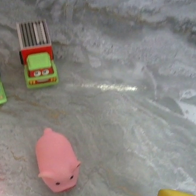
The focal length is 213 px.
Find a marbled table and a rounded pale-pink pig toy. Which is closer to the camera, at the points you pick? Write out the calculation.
Marbled table: at (146, 99), depth: about 20.7 cm
Rounded pale-pink pig toy: at (57, 165), depth: about 15.7 cm
Depths: 15.7 < 20.7
Answer: rounded pale-pink pig toy
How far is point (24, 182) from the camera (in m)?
0.175
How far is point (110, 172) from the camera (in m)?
0.182
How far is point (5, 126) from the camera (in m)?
0.190
